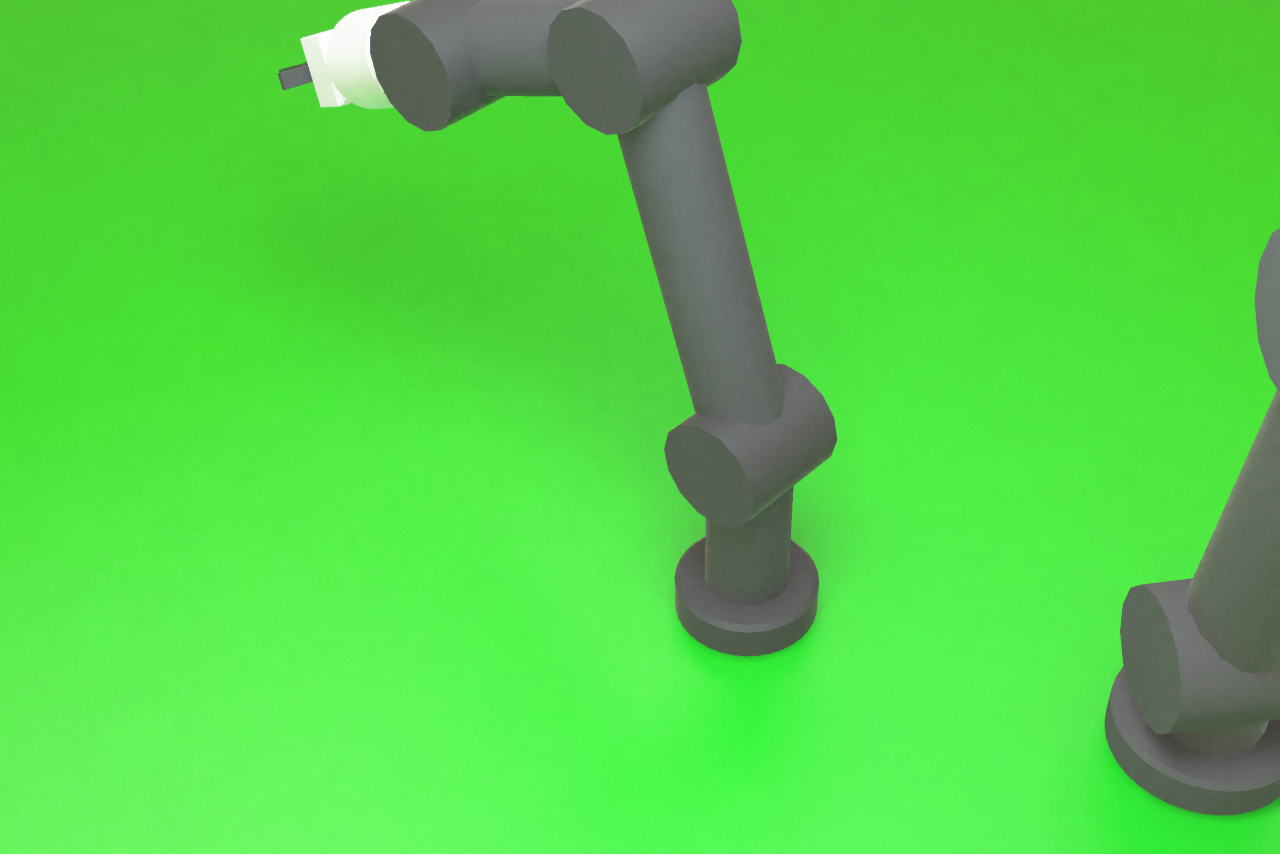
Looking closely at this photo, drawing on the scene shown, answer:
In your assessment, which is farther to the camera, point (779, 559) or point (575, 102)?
point (779, 559)

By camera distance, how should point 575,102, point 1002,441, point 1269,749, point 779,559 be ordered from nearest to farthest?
1. point 575,102
2. point 1269,749
3. point 779,559
4. point 1002,441

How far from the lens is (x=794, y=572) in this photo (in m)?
1.323

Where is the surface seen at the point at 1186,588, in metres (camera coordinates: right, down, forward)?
(0.368, 0.109, 1.150)

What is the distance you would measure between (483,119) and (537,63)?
808 mm

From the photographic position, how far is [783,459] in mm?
1196

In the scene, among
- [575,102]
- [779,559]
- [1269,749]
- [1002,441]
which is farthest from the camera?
[1002,441]

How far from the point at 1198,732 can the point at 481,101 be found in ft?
2.150

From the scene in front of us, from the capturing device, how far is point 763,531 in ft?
4.094

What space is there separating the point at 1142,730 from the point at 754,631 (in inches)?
11.25

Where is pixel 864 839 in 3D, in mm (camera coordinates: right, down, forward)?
(155, 285, 1180)

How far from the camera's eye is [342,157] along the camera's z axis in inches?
72.84

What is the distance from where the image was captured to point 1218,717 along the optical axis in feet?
3.728

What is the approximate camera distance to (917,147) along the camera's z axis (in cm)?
184.2

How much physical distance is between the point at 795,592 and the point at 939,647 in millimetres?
118

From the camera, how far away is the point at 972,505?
142.5cm

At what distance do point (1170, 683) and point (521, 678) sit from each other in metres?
0.470

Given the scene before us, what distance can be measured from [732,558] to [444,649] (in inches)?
9.31

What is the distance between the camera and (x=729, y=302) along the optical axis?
1149 mm

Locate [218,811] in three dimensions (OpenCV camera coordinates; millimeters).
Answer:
(-298, 272, 1208)

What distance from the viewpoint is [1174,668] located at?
112.4 centimetres

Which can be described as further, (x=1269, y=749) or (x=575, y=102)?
(x=1269, y=749)

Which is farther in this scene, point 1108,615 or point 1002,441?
point 1002,441
